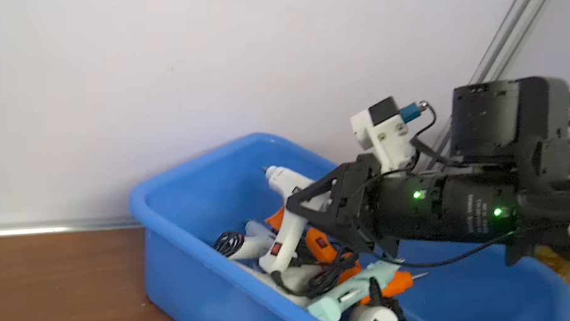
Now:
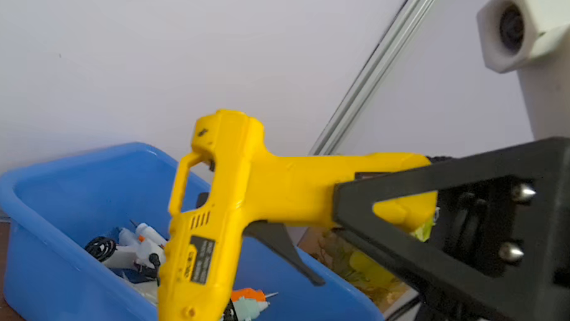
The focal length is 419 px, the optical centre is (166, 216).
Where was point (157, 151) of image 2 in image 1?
[277, 138]
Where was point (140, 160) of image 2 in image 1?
[261, 150]
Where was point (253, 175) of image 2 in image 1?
moved
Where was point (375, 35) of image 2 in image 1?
out of view
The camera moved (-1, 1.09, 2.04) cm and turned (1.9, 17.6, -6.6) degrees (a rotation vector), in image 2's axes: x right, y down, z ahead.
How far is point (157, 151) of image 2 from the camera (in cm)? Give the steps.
In image 1: (277, 138)
Lens distortion: small
Without the rotation = (277, 138) rotated by (-1.9, -17.6, 6.6) degrees = (153, 160)
Disparity in y = 160 − 151 = 9 px, too small to triangulate
Depth by eye ≈ 59.0 cm
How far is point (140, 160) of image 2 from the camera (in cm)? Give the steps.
In image 1: (261, 150)
Lens distortion: small
Without the rotation = (261, 150) rotated by (-1.9, -17.6, 6.6) degrees = (137, 169)
Disparity in y = 169 − 160 = 9 px, too small to triangulate
Depth by eye ≈ 57.4 cm
